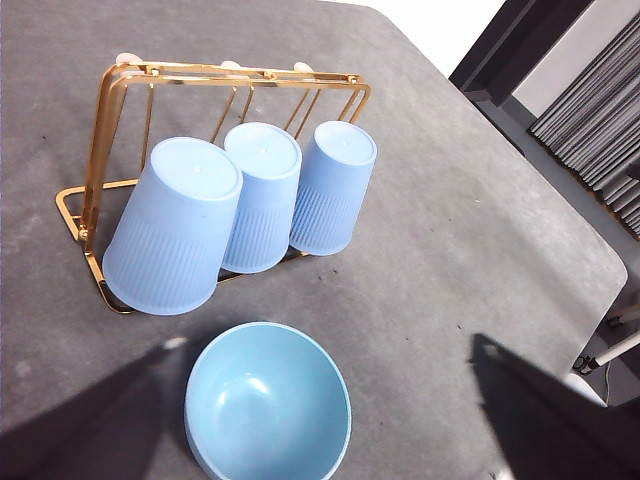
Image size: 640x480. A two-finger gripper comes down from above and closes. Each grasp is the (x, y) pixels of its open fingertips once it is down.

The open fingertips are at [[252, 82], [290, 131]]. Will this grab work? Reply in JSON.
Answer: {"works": true}

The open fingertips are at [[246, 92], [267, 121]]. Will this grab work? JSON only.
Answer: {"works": true}

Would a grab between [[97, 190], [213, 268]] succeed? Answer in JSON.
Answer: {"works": false, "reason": "slips"}

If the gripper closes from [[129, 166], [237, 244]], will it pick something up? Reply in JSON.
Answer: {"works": true}

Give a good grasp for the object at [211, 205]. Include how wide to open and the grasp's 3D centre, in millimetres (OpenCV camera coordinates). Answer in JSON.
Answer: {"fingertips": [[117, 185], [244, 232]], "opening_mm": 83, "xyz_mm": [-94, -20, 295]}

